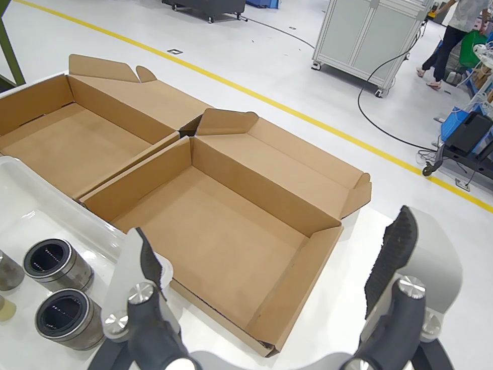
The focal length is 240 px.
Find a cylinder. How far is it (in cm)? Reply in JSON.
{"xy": [67, 318], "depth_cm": 25.8}
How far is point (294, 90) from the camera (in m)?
2.261
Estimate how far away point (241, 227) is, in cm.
42.9
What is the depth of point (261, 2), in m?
4.356
